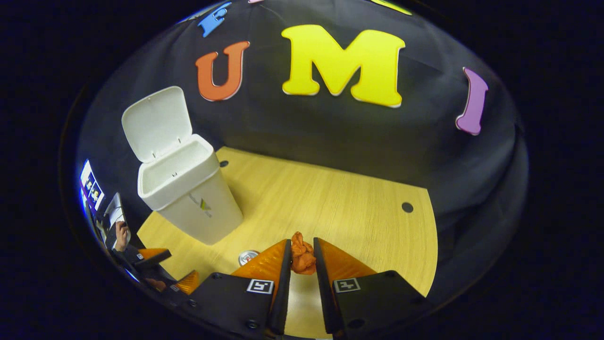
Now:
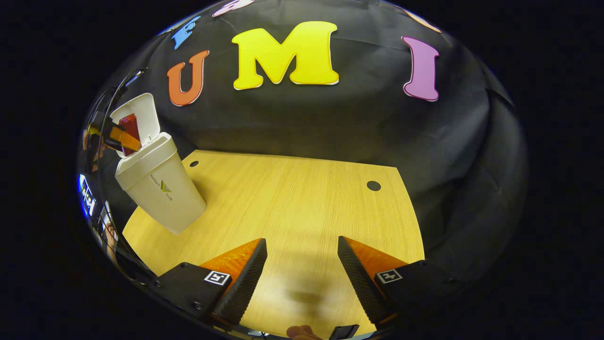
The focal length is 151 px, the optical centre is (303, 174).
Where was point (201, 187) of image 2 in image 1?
[236, 194]
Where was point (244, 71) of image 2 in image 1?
[297, 73]
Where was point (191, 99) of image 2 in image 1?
[226, 95]
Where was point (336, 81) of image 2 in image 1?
[398, 104]
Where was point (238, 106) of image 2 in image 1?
[282, 111]
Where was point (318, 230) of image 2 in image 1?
[359, 249]
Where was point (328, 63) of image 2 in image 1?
[394, 83]
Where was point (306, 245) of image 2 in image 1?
hidden
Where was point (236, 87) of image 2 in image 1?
[285, 90]
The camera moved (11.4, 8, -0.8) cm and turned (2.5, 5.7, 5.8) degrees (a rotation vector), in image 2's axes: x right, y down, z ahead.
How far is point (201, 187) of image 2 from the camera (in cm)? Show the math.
Same point in image 1: (236, 194)
Lens distortion: too large to triangulate
Depth by eye ~ 52.5 cm
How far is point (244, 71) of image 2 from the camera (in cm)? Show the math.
Same point in image 1: (297, 73)
Lens distortion: too large to triangulate
Depth by eye ~ 38.6 cm
